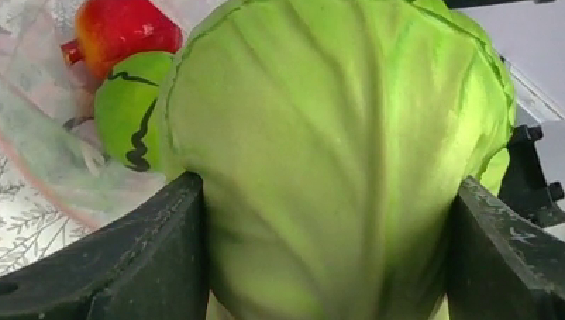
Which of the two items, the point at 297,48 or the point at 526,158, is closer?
the point at 297,48

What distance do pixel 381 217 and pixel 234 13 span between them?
53mm

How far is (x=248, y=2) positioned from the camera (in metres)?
0.129

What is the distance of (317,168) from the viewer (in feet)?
0.385

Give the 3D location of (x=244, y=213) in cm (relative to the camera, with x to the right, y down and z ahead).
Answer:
(-0.7, 1.0, 12.2)

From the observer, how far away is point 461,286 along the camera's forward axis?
0.119 metres

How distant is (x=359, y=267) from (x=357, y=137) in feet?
0.081

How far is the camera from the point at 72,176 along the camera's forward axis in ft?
1.310

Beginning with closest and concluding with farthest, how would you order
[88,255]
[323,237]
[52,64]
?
[88,255] < [323,237] < [52,64]

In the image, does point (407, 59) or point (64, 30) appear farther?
point (64, 30)

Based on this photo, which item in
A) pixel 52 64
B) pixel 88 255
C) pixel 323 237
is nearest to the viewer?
pixel 88 255

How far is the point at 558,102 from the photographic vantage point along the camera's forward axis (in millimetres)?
773

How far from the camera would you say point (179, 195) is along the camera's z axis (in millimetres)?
122

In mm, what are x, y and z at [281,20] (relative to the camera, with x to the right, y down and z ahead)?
(0, -29, 125)

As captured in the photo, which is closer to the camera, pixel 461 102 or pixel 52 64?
pixel 461 102

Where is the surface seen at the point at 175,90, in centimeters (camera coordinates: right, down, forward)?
(-2.3, -1.5, 13.3)

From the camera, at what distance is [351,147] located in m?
0.116

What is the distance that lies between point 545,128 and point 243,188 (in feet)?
1.239

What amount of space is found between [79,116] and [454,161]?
350 millimetres

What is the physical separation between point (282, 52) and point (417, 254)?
1.91 inches

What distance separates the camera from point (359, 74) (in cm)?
11.9

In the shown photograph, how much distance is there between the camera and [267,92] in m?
0.122
